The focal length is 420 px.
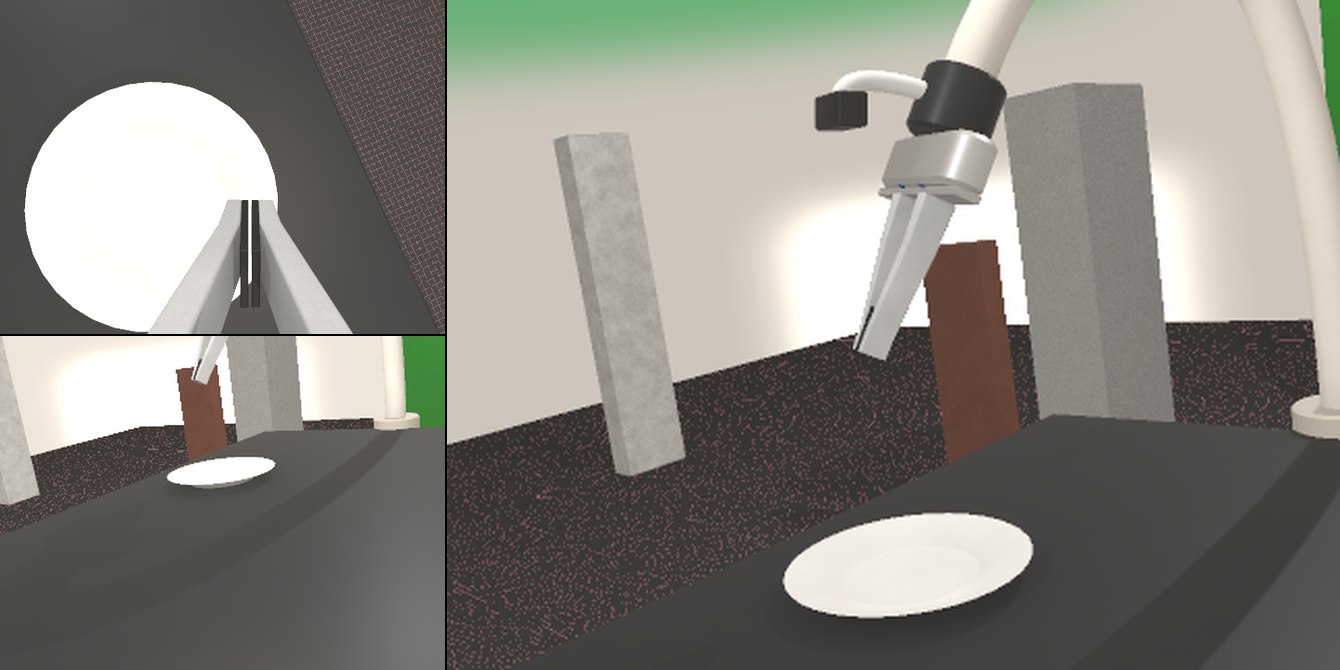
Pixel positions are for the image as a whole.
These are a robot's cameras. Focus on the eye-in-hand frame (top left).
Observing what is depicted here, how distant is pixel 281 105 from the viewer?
315 millimetres

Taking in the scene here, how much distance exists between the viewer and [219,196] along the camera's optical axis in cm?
30.2

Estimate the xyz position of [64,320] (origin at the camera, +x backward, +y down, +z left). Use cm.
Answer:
(-29.5, 10.5, 10.8)

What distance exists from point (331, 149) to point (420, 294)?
12.4 centimetres

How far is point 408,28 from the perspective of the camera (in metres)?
0.995

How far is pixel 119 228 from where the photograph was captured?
0.299m

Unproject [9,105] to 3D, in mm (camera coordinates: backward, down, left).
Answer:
(-314, -44, 151)

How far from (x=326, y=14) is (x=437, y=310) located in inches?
28.72

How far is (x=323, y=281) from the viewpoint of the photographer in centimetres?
29.8

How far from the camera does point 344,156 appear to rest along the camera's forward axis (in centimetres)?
31.0

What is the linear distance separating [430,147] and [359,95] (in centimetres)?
20.7

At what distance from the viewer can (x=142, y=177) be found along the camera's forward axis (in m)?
0.304

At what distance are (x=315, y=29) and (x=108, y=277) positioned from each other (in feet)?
2.830

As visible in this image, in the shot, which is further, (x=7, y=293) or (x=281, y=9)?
(x=281, y=9)

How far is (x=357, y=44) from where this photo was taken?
98.9 centimetres
